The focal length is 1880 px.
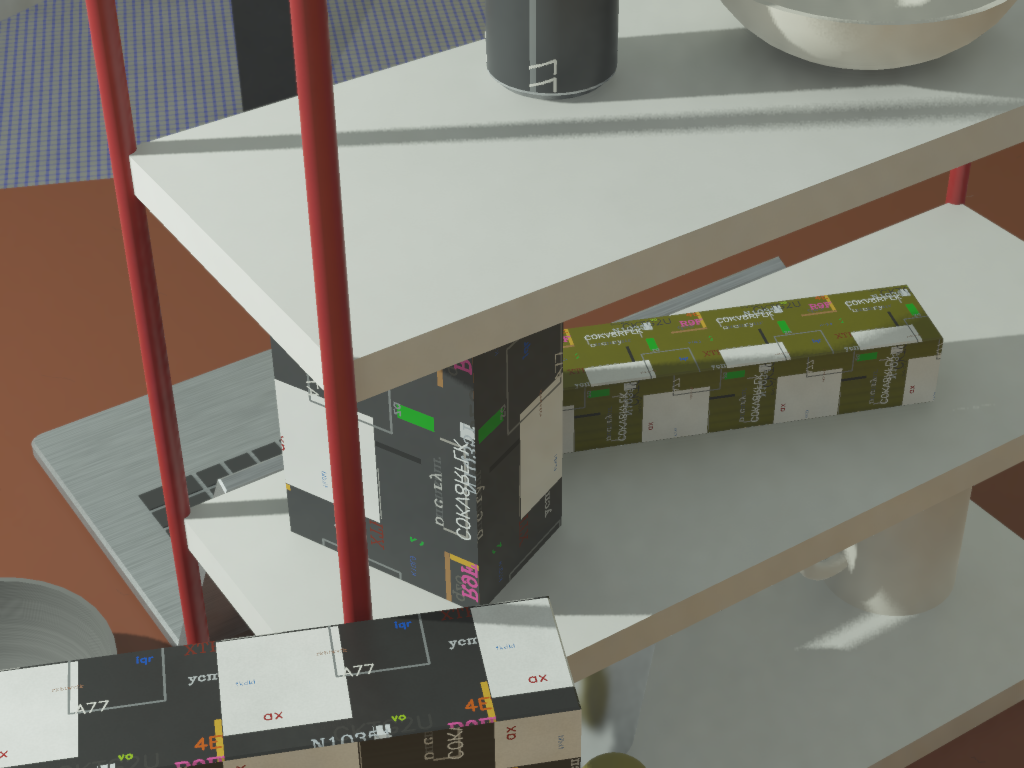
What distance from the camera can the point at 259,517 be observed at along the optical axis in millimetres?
825

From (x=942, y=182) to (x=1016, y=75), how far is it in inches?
27.03

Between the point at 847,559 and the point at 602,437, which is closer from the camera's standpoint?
the point at 602,437

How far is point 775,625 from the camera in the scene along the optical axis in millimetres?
1028

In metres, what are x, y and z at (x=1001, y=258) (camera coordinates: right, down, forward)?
(0.257, -0.066, 0.984)

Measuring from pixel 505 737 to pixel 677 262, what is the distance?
0.178 meters

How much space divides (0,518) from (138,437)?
98 millimetres

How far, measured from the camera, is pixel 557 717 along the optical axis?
62.9 cm

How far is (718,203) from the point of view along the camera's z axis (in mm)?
683

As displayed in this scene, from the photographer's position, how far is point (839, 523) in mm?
818

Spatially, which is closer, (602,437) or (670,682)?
(602,437)

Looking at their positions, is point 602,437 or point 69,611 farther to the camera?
point 69,611

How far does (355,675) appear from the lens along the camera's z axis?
2.105 feet

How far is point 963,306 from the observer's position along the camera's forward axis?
3.115 feet

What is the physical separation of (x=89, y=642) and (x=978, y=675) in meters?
0.472

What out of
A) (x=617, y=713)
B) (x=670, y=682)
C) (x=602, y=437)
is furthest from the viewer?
(x=670, y=682)

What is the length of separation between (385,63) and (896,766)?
109.22 inches

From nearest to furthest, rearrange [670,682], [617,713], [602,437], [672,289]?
[602,437], [617,713], [670,682], [672,289]

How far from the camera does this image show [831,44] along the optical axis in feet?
2.385

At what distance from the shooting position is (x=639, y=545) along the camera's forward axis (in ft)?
2.650

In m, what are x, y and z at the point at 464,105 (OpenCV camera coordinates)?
(-0.019, -0.110, 0.743)

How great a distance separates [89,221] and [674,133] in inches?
30.51

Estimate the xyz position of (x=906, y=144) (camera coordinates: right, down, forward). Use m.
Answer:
(0.150, -0.091, 0.715)
